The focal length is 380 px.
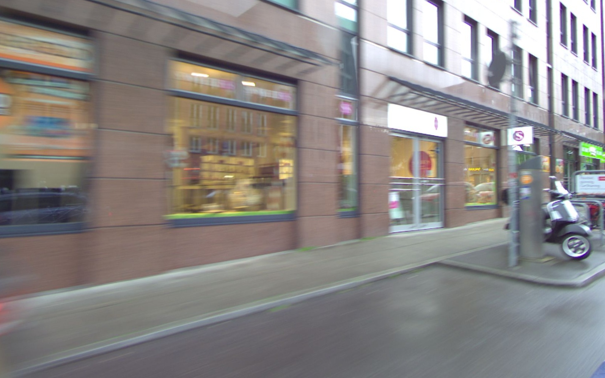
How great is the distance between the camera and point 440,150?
430 inches

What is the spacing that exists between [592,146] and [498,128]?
8.08 meters

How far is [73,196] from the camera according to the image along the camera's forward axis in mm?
5243

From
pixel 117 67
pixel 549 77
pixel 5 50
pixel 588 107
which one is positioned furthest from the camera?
pixel 588 107

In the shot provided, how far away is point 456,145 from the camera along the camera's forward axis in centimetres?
1102

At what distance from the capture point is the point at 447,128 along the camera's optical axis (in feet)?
35.4

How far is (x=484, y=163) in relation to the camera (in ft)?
45.8

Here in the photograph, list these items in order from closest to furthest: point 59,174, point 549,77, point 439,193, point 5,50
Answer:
point 5,50
point 59,174
point 439,193
point 549,77

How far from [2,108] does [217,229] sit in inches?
129

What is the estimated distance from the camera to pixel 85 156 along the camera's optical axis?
5.32 m

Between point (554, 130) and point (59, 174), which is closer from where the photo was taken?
point (59, 174)

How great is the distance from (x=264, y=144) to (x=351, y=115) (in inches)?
302

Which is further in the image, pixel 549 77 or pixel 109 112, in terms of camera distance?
pixel 549 77

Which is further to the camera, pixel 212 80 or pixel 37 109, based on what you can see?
pixel 212 80

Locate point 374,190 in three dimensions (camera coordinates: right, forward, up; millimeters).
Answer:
(1700, 8772, -37)

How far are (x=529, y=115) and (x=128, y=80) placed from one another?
14.6m

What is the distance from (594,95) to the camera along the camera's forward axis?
65.4 feet

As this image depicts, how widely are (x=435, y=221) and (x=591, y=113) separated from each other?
15930 mm

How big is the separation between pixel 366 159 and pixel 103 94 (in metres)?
5.42

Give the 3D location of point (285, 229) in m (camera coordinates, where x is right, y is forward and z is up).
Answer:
(-0.32, 7.38, -0.75)

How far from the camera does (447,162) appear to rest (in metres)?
10.8

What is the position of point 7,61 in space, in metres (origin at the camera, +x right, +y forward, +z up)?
(-3.61, 4.69, 1.50)

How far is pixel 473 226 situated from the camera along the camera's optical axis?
418 inches
